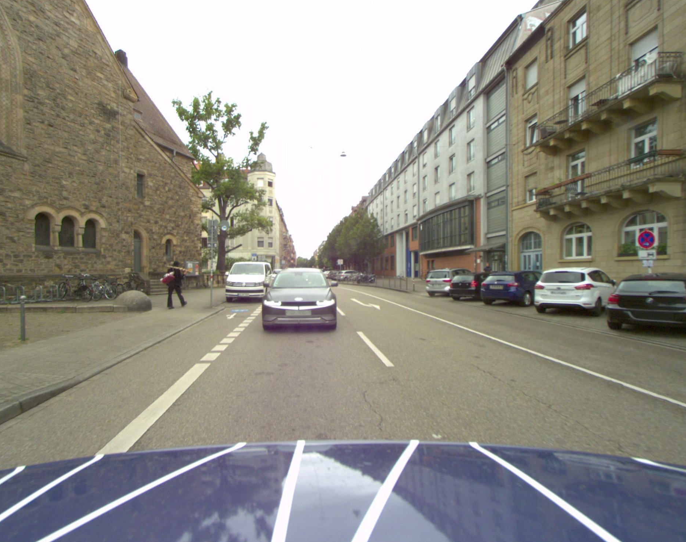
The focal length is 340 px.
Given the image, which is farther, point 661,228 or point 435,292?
point 435,292

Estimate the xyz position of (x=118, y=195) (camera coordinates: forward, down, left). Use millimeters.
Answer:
(15907, -3881, 11561)

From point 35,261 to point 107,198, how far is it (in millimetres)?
4466

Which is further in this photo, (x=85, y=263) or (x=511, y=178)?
(x=511, y=178)

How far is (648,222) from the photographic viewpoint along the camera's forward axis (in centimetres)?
1743

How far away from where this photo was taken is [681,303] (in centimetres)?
841

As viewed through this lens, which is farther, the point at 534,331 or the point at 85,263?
the point at 85,263

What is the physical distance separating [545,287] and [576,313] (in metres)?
2.26

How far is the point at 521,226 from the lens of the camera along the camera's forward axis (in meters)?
23.8

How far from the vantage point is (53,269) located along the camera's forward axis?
510 inches

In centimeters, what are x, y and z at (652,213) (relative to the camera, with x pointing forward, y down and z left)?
(1542, -232, -1237)

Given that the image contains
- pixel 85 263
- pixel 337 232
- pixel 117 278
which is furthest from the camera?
pixel 337 232

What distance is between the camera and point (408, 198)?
158ft

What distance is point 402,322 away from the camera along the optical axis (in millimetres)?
11042

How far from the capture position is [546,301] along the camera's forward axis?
12242 millimetres

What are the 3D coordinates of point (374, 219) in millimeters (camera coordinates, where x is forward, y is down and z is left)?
(55796, -8401, -4577)

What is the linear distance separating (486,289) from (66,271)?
60.4ft

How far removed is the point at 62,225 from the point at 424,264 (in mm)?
35581

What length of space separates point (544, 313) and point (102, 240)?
62.9ft

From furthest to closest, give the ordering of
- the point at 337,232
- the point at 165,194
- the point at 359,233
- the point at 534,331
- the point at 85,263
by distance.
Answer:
the point at 337,232 > the point at 359,233 > the point at 165,194 > the point at 85,263 > the point at 534,331

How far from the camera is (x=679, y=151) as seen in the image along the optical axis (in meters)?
14.2

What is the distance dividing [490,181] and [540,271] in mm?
9189

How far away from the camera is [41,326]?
8228 millimetres
